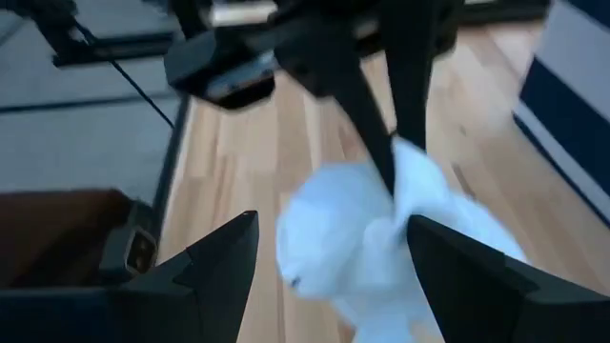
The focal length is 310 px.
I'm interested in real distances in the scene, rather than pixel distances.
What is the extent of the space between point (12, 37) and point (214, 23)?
2756mm

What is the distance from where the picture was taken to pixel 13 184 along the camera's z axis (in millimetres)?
1402

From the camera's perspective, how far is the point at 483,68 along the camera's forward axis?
52.5 centimetres

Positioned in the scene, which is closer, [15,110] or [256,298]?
[256,298]

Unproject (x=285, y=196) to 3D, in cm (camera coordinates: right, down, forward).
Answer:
(-2.7, 2.8, 38.4)

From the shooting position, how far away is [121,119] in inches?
64.91

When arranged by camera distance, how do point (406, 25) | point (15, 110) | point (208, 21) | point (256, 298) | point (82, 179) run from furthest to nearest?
point (15, 110), point (82, 179), point (208, 21), point (256, 298), point (406, 25)

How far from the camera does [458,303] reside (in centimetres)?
7.8

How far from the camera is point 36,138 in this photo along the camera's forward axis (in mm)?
1594

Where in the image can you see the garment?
(362, 249)

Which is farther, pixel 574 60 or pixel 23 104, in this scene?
pixel 23 104

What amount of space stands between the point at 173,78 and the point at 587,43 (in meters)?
0.391

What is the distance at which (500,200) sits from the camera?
0.363 m

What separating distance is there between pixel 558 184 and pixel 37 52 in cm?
300.9

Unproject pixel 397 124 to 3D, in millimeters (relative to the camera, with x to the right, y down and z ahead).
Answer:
(37, -20, 125)

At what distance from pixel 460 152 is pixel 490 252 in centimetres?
37.7

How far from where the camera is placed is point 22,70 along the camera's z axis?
205.3 centimetres

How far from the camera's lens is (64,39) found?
570 millimetres
